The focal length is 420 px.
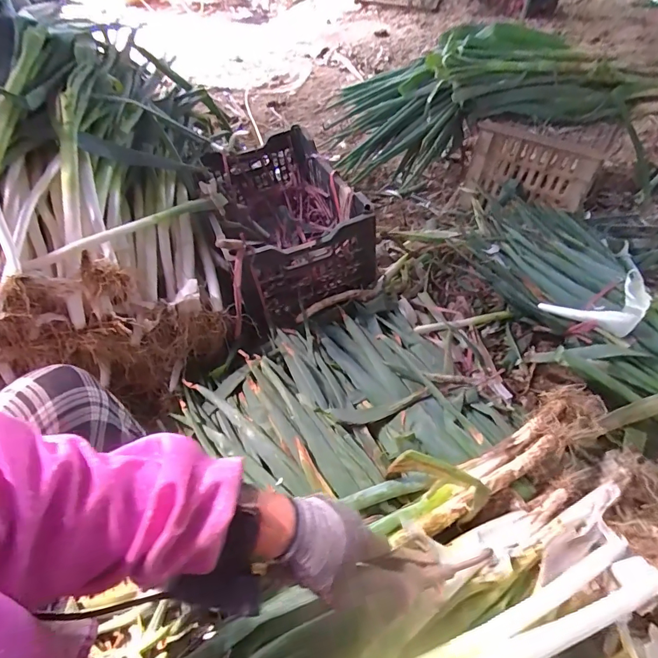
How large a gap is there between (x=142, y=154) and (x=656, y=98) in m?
1.299

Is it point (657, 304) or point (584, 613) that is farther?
point (657, 304)

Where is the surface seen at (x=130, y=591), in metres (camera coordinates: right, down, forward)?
(-0.327, 0.431, 0.695)

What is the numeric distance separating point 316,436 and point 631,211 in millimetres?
1270

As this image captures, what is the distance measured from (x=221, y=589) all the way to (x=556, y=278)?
0.948m

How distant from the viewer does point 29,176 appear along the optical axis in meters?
0.821

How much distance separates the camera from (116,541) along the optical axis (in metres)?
0.314

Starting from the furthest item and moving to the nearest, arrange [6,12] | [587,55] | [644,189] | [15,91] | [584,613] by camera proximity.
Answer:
[644,189], [587,55], [6,12], [15,91], [584,613]

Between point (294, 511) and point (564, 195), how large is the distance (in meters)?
1.156

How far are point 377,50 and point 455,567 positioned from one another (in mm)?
2368

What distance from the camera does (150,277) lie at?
88.3cm

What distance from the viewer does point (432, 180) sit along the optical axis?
1.491 meters

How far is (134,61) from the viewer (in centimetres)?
106.5

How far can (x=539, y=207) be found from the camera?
3.914 ft

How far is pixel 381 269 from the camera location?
3.678 ft

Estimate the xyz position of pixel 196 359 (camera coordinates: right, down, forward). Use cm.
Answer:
(-28.0, 6.6, 89.6)

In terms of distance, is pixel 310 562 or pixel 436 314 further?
pixel 436 314

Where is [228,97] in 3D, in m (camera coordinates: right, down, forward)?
(-0.434, -1.002, 1.830)

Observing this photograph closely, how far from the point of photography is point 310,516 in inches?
15.10

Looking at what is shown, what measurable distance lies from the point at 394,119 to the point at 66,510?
127.7 centimetres

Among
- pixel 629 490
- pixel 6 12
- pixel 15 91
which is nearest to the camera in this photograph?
pixel 629 490

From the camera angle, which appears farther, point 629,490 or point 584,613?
point 629,490

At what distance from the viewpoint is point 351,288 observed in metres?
1.006
